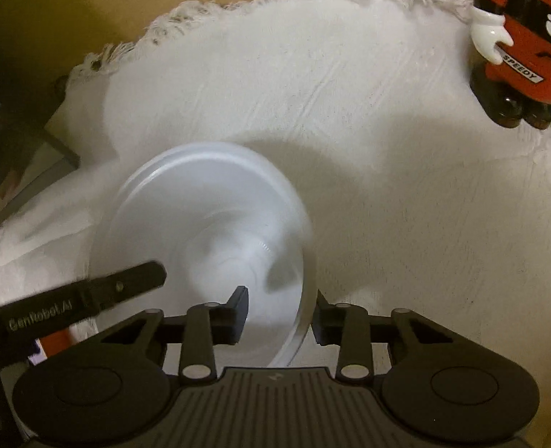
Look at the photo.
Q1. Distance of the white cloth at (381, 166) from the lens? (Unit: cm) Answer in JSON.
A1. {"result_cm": 18.6}

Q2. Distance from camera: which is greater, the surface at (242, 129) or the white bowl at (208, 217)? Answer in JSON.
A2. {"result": "surface at (242, 129)"}

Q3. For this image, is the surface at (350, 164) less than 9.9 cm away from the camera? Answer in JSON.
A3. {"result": false}

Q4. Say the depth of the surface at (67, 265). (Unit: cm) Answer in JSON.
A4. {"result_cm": 23.3}

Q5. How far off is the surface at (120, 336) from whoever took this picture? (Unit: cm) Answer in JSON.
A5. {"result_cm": 6.9}

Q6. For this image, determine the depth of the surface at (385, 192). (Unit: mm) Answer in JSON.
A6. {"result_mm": 182}

